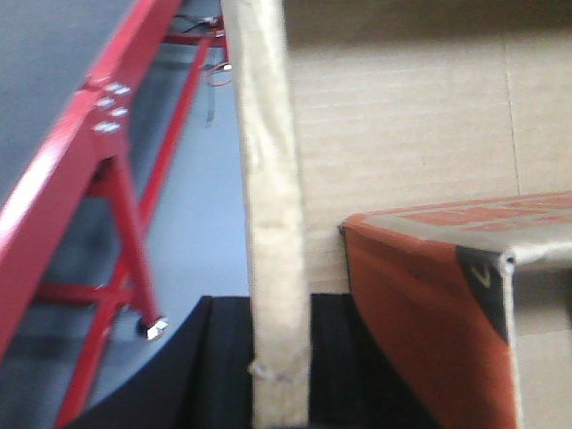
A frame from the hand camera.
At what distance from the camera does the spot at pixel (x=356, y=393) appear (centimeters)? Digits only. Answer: 7.8
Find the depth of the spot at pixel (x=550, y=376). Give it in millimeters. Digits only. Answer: 255
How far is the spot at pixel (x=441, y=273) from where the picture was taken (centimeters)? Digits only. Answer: 14.9
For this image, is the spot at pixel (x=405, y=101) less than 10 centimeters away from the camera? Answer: no
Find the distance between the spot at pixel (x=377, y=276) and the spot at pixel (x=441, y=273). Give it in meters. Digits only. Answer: 0.060
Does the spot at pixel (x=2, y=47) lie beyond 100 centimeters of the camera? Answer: no
